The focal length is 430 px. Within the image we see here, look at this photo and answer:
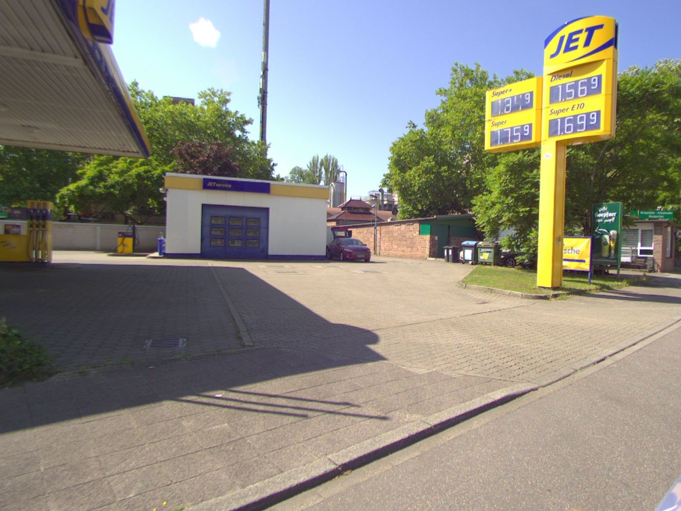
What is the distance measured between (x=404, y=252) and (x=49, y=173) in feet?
104

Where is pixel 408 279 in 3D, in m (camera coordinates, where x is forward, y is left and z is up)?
(16.03, -2.57, -0.87)

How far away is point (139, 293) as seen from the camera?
10018mm

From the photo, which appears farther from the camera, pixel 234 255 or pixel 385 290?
pixel 234 255

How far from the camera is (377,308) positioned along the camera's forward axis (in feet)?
30.8

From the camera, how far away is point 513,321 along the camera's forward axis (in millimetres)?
8309

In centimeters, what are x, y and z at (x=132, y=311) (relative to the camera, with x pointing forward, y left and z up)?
(785, 369, -96)

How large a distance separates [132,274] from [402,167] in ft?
95.8

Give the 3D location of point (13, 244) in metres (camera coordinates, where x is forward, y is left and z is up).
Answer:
(14.35, 10.50, 0.35)

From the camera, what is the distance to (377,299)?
10.8m

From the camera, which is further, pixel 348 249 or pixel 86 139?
pixel 348 249

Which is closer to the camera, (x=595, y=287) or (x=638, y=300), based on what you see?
(x=638, y=300)

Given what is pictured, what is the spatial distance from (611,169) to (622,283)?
25.7ft

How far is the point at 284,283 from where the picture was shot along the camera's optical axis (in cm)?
1351

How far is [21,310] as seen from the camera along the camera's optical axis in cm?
750

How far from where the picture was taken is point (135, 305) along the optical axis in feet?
27.7

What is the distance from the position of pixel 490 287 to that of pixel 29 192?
39.7m

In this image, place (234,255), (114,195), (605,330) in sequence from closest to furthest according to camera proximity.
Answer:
1. (605,330)
2. (234,255)
3. (114,195)

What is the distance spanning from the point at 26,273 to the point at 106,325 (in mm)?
8193

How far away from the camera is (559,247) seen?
617 inches

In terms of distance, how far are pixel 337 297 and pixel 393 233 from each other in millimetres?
28244

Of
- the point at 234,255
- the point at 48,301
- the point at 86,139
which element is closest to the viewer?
the point at 48,301

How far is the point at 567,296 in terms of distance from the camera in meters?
12.0
